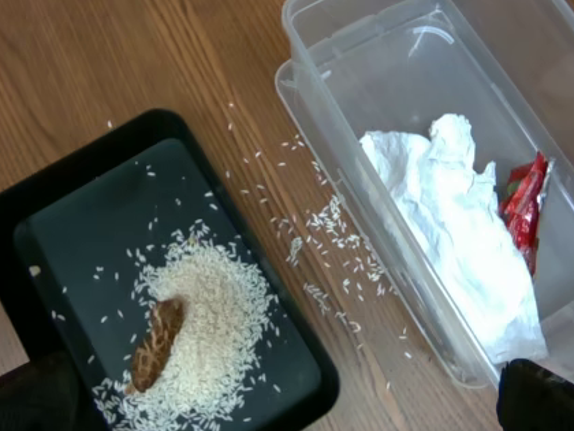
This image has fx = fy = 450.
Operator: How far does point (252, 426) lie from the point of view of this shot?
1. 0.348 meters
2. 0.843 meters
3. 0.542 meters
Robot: 1. 0.348 meters
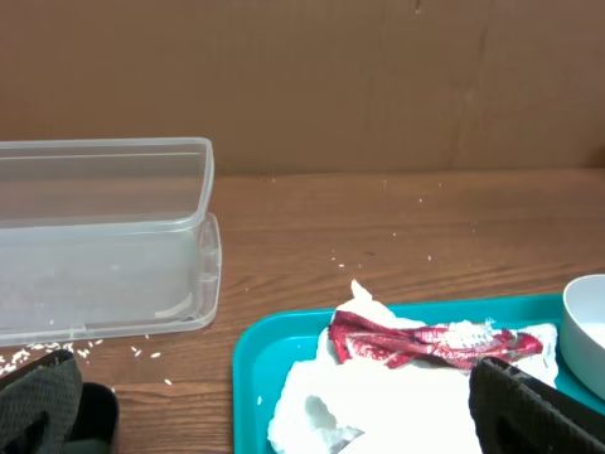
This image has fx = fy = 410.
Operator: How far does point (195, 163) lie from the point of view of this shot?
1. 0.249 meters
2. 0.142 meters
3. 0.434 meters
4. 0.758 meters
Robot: 3. 0.434 meters
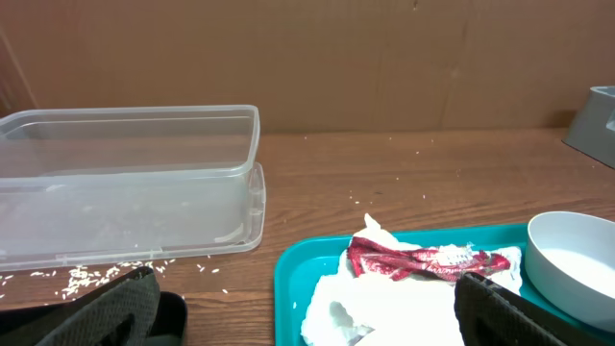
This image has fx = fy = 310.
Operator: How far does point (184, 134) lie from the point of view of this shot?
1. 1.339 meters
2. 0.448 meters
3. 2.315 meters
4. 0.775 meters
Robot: 2. 0.448 meters
